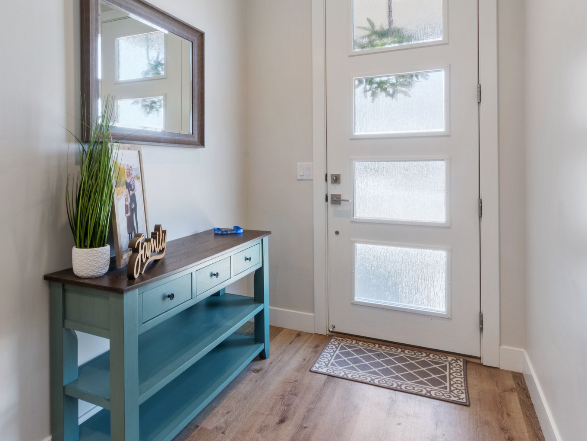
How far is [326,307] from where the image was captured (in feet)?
8.84

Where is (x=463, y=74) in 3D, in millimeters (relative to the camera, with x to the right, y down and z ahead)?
(918, -802, 2282)

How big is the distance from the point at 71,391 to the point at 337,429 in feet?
3.48

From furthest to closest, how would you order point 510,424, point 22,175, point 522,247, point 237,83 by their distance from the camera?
point 237,83, point 522,247, point 510,424, point 22,175

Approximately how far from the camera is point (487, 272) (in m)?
2.34

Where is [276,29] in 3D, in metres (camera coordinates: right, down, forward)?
(-0.12, -1.28, 2.66)

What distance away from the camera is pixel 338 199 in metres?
2.59

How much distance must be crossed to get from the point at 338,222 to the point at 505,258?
922 mm

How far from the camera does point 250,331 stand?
2.59 m

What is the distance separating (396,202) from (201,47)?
145 centimetres

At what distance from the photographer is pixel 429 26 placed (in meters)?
2.33

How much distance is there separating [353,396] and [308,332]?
75 centimetres

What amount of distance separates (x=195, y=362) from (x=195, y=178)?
972 millimetres

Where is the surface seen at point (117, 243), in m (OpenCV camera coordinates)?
(-0.67, 0.08, 1.50)

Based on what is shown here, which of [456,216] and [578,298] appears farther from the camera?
[456,216]

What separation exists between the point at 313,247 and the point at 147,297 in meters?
1.44

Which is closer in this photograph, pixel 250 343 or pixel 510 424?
pixel 510 424

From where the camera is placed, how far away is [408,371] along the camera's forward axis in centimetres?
226

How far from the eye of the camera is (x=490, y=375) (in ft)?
7.47

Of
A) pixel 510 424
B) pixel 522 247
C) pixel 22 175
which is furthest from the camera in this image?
pixel 522 247

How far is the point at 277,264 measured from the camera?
280cm

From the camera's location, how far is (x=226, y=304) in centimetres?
226

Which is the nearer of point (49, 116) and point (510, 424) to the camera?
point (49, 116)
